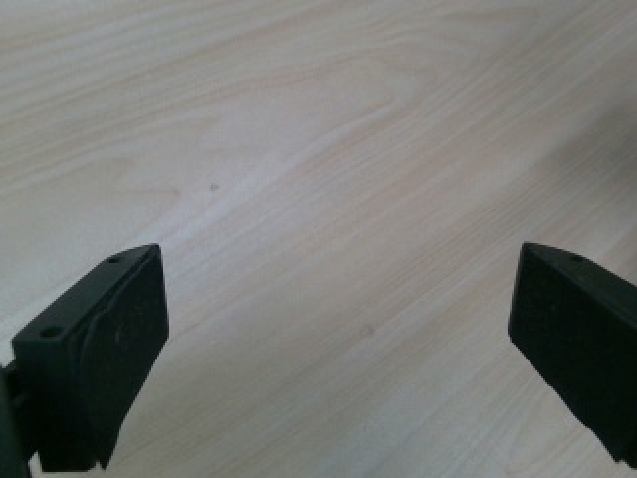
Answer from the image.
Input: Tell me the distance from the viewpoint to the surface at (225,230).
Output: Approximately 16.7 centimeters.
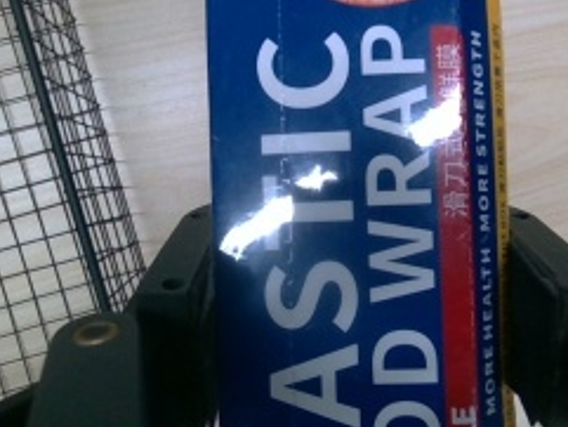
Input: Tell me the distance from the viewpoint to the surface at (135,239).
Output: Approximately 24.2 centimeters.
